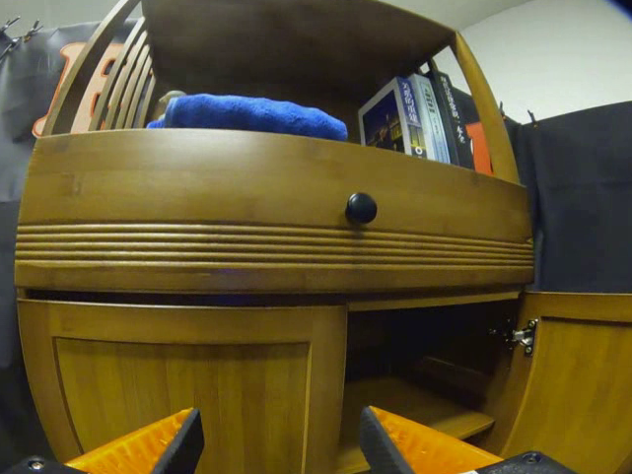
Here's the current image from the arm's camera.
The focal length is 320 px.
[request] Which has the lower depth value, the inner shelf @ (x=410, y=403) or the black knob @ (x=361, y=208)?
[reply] Pretty sure it's the black knob.
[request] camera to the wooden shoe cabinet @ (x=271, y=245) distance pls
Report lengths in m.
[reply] I'd estimate 0.217 m.
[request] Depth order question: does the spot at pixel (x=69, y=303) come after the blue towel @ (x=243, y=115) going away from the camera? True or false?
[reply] False.
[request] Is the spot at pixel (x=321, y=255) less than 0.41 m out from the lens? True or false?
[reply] True.
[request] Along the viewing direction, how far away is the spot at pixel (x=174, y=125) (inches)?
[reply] That's 9.2 in.
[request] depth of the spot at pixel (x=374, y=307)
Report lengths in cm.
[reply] Around 24.5 cm.
